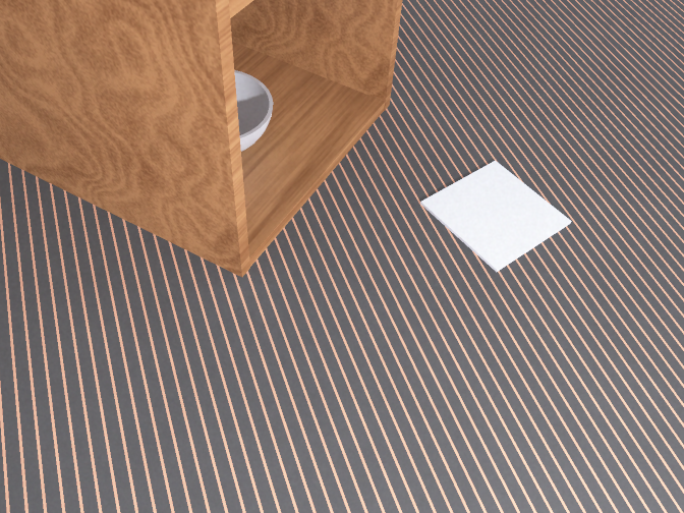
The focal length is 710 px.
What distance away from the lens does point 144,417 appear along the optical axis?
0.433 meters

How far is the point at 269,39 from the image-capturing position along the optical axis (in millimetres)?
646

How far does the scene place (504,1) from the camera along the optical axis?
30.13 inches

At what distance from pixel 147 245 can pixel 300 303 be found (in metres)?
0.123

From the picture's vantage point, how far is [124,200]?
0.515 meters

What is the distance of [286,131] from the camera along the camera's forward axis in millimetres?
593

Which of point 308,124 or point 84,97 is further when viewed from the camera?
point 308,124

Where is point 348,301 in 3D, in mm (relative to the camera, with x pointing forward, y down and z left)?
(496, 32, -5)

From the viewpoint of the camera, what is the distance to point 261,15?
63.2 cm

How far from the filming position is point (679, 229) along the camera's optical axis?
557 mm

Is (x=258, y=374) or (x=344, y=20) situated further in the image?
(x=344, y=20)

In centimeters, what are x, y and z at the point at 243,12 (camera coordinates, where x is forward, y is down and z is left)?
(64.0, -22.0, 8.8)

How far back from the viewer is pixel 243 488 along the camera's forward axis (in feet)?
1.338

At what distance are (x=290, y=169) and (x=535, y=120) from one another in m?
0.235

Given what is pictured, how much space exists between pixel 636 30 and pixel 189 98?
55.0 cm

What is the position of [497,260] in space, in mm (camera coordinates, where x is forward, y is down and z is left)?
(524, 3, -116)

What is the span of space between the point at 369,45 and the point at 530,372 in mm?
302

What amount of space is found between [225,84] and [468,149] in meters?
0.284

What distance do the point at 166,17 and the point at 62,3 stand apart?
7.7 centimetres

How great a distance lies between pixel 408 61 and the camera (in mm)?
684
